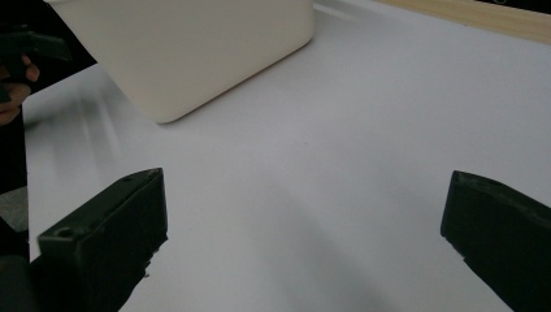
What's the distance from my viewpoint to the bin at (189, 52)?
=> 0.28m
